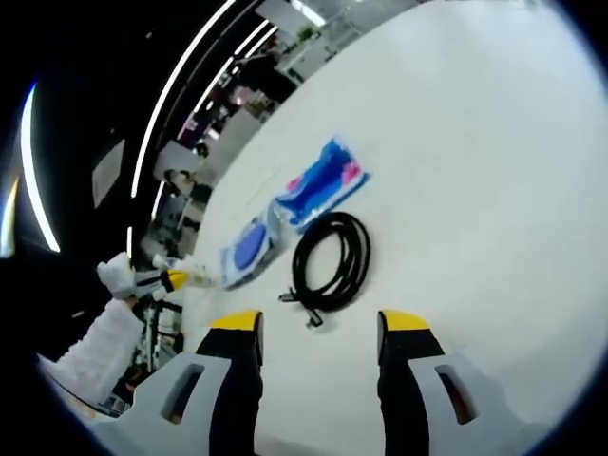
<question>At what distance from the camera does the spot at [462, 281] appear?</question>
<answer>0.11m</answer>
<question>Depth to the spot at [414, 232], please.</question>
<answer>0.16m</answer>
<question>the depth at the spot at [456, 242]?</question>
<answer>0.13m</answer>
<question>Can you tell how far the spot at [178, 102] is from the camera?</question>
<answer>3.62m</answer>
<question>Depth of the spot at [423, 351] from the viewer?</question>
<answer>0.06m</answer>
